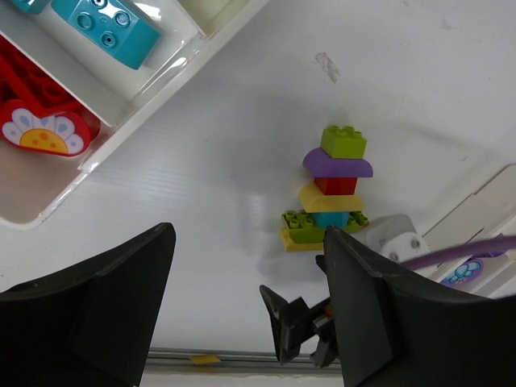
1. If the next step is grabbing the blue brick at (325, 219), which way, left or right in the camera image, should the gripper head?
right
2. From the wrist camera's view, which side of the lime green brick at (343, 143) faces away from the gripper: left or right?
right
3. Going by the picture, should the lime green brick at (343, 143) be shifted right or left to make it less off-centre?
left
